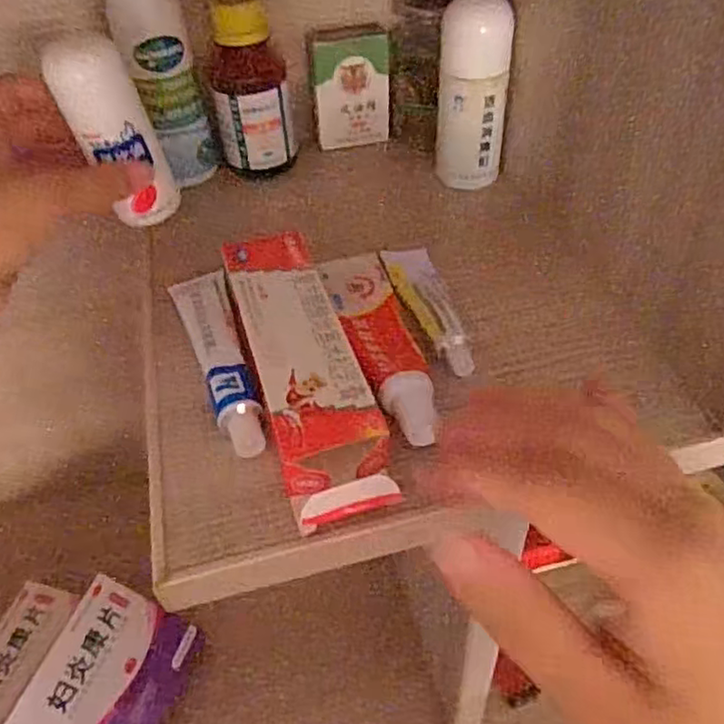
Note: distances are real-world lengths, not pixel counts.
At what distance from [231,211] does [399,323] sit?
175 millimetres

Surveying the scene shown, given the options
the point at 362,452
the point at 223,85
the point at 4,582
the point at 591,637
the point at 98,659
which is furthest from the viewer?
the point at 4,582

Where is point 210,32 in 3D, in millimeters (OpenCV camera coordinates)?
(-86, -186, 358)

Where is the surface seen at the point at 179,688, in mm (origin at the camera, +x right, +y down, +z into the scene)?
(-133, 235, 487)

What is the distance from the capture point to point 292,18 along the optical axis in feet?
1.234

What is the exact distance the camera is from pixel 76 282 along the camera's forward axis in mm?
586

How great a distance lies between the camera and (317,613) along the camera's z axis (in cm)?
54.0

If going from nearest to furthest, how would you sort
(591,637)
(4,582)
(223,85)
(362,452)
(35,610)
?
1. (591,637)
2. (362,452)
3. (223,85)
4. (35,610)
5. (4,582)

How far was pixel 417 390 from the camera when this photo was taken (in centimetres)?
26.4

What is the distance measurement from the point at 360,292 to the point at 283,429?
0.335 ft

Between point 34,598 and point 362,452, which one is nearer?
point 362,452

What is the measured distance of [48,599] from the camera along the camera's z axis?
0.525m

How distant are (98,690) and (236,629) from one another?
104mm

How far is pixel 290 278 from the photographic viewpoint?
0.991 ft

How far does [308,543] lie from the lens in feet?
0.775

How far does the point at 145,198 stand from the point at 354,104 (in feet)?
0.504

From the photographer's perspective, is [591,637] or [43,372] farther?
[43,372]

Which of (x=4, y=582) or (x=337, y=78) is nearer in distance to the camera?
(x=337, y=78)

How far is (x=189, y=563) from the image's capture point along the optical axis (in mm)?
232

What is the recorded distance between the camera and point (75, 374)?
0.599m

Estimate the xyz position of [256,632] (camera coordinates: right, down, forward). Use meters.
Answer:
(-0.083, 0.210, 0.522)

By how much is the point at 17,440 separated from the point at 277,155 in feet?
1.183

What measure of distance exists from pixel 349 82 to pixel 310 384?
0.763ft
